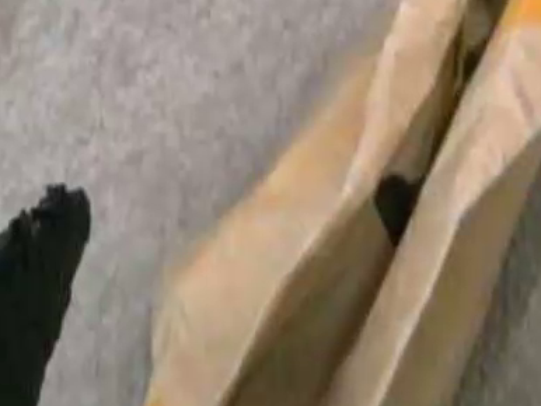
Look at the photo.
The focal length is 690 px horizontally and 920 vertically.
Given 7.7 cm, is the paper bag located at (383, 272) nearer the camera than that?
no

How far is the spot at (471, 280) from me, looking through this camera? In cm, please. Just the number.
14.9

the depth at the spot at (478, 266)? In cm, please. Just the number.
14.9

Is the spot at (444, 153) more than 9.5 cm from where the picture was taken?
yes

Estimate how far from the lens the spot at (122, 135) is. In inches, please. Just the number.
9.7

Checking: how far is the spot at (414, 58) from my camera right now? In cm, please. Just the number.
16.5

